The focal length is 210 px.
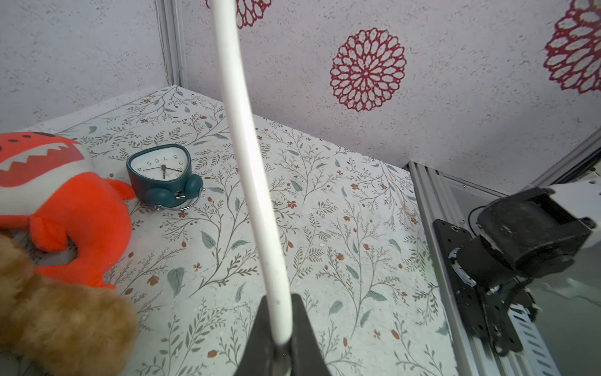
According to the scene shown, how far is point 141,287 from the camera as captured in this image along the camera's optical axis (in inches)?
9.46

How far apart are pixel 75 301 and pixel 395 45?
63.3cm

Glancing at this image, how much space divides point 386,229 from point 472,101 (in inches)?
14.02

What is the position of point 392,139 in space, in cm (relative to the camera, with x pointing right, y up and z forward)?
(28.9, 11.8, 57.3)

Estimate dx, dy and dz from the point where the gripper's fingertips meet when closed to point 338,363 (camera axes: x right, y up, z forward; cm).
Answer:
(5.8, -13.2, 13.5)

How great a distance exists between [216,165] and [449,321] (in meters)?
0.440

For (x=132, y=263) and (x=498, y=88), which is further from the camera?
(x=498, y=88)

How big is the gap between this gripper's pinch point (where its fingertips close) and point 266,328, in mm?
30

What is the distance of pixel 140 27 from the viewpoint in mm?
509

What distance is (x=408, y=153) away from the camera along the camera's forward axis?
1.905ft

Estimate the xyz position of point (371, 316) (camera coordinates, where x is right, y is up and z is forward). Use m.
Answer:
(0.111, -0.159, 0.273)

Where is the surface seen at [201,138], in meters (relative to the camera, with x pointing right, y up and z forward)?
(-0.185, 0.096, 0.460)

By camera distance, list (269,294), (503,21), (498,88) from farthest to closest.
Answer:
1. (498,88)
2. (503,21)
3. (269,294)

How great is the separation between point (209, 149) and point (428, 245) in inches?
18.09

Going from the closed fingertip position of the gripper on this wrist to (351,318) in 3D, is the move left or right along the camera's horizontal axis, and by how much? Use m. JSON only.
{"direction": "right", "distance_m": 0.083}

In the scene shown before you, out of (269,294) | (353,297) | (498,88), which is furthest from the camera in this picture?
(498,88)

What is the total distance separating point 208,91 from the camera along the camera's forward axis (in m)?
0.670

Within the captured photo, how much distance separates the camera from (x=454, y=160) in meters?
0.553

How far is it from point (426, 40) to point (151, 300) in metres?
0.636

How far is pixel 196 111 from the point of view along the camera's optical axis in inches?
21.03

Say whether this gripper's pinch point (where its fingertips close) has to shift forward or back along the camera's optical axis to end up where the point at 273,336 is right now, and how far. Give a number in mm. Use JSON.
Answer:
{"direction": "back", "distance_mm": 29}

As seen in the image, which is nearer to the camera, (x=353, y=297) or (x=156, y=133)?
(x=353, y=297)

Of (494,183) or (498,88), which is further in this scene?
(494,183)

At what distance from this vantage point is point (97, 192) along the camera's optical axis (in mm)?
244

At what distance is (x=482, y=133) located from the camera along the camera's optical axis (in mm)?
500

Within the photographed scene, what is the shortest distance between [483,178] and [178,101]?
32.54 inches

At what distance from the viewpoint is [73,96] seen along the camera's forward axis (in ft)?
1.382
